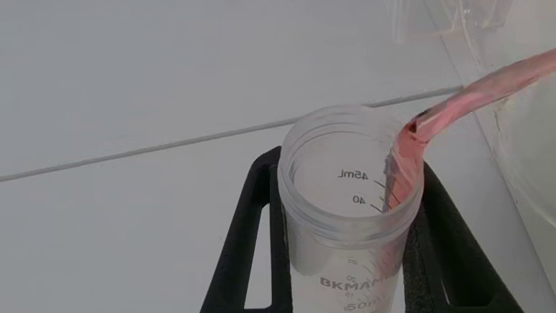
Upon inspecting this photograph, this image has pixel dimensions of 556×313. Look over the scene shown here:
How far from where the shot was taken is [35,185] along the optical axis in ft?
1.324

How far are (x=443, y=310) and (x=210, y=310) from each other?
40 mm

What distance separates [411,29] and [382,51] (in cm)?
3.8

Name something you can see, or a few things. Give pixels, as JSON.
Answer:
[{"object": "tube", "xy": [346, 215]}]

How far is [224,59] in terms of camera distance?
1.465ft

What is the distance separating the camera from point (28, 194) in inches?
15.73

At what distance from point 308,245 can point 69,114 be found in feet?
1.280

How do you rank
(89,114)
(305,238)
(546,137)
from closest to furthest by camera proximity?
1. (305,238)
2. (546,137)
3. (89,114)

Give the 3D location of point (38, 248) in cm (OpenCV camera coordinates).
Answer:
(-18.9, 7.3, 37.3)

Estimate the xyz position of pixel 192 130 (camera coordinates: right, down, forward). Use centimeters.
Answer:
(-7.4, -2.2, 41.1)

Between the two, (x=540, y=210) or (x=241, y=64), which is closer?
(x=540, y=210)

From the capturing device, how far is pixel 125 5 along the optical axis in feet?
1.647

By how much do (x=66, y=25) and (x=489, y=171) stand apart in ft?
1.430

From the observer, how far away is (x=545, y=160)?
301 millimetres

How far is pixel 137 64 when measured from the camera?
45.8cm

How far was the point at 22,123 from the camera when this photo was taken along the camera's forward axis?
439 millimetres

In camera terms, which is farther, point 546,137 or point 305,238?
point 546,137

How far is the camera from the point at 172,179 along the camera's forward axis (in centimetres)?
38.8
